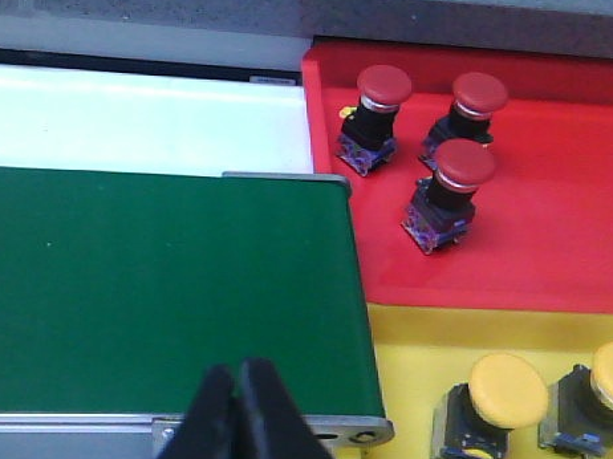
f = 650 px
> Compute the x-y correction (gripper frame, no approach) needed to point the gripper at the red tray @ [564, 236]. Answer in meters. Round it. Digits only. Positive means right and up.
(+0.23, -0.10)
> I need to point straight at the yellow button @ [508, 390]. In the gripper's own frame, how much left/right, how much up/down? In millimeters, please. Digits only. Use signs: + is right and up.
(+125, -107)
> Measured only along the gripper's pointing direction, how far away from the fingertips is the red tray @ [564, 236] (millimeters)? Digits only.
347
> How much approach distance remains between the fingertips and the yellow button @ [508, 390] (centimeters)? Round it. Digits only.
17
